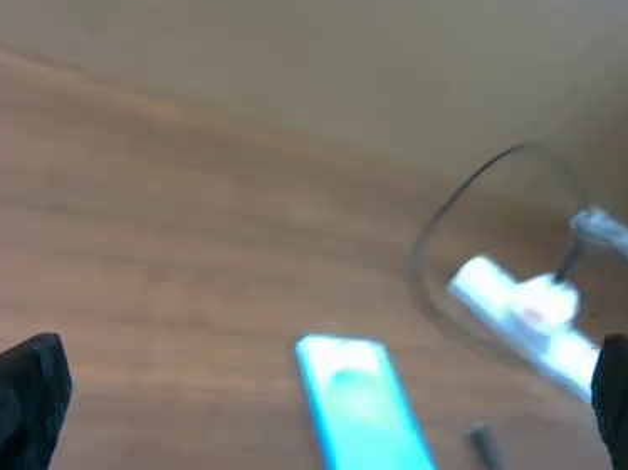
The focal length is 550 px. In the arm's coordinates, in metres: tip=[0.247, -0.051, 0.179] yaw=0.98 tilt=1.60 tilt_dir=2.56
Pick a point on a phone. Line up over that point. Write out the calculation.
Phone: pixel (363, 417)
Where the gripper would land: below the image
Offset right in the image: about 0.112 m
Offset up in the image: about 0.175 m
Image right, in the arm's axes = (cos(yaw), sin(yaw)) = (cos(0.98), sin(0.98)) = (0.557, 0.830)
Image up, in the arm's axes = (-sin(yaw), cos(yaw)) = (-0.830, 0.557)
Move = offset right * image right + offset up * image up = 0.112 * (0.557, 0.830) + 0.175 * (-0.830, 0.557) = (-0.083, 0.190) m
Target = tip + move = (0.247, -0.051) + (-0.083, 0.190) = (0.164, 0.139) m
Length of the move = sqrt((-0.083)^2 + 0.190^2) = 0.207 m
Lined up already (within 0.02 m)? 0.207 >= 0.02, so no
